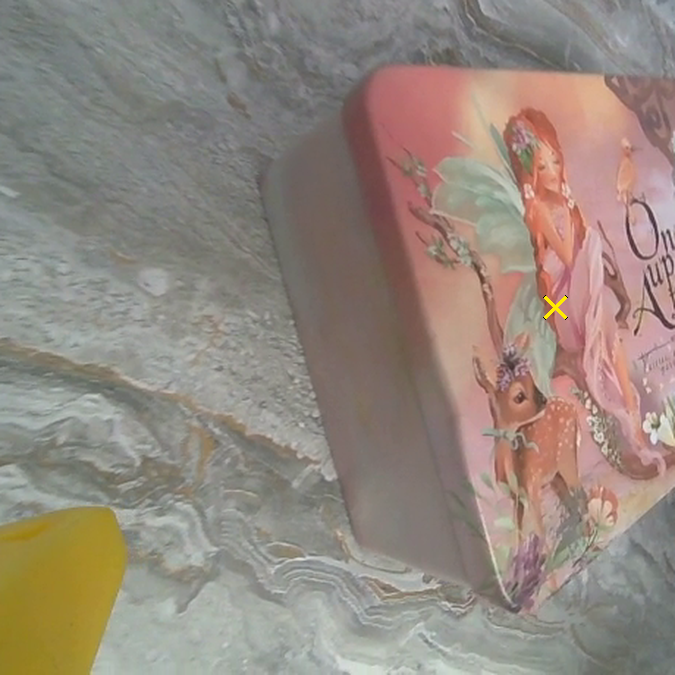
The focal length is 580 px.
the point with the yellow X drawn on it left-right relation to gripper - Right
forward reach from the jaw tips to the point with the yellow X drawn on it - 0.121 meters
